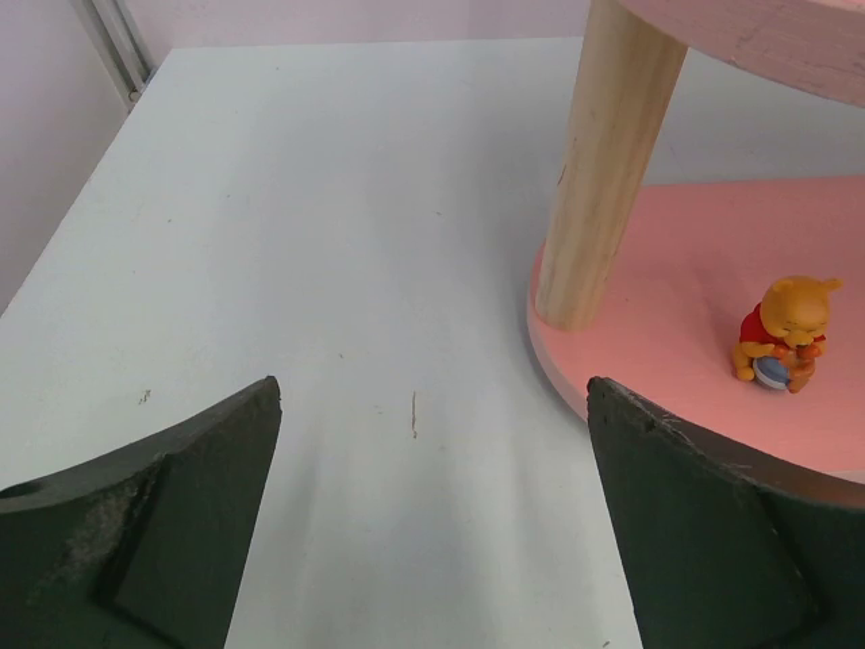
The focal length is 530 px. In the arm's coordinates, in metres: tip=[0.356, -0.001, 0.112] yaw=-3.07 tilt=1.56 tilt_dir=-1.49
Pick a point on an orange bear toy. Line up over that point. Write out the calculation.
Orange bear toy: at (785, 327)
Going straight down, the gripper lands at: (443, 518)
Offset right in the image ≈ 0.138 m
Offset up in the image ≈ 0.051 m
Image right, in the arm's axes = (cos(yaw), sin(yaw)) = (cos(-3.07), sin(-3.07)) = (-0.997, -0.072)
Image up, in the arm's axes = (-sin(yaw), cos(yaw)) = (0.072, -0.997)
Move = offset right × image right + offset up × image up = 0.138 × (-0.997, -0.072) + 0.051 × (0.072, -0.997) = (-0.134, -0.061) m
Goal = tip + move = (0.356, -0.001) + (-0.134, -0.061) = (0.222, -0.062) m
Length of the move = √((-0.134)² + (-0.061)²) = 0.147 m
Lined up already (within 0.02 m)? 0.147 ≥ 0.02, so no
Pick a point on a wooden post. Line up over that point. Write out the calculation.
Wooden post: at (629, 60)
Going straight down, the gripper lands at: (443, 518)
Offset right in the image ≈ 0.061 m
Offset up in the image ≈ 0.078 m
Image right, in the arm's axes = (cos(yaw), sin(yaw)) = (cos(-3.07), sin(-3.07)) = (-0.997, -0.072)
Image up, in the arm's axes = (-sin(yaw), cos(yaw)) = (0.072, -0.997)
Move = offset right × image right + offset up × image up = 0.061 × (-0.997, -0.072) + 0.078 × (0.072, -0.997) = (-0.055, -0.082) m
Goal = tip + move = (0.356, -0.001) + (-0.055, -0.082) = (0.301, -0.083) m
Length of the move = √((-0.055)² + (-0.082)²) = 0.099 m
Lined up already (within 0.02 m)? 0.099 ≥ 0.02, so no
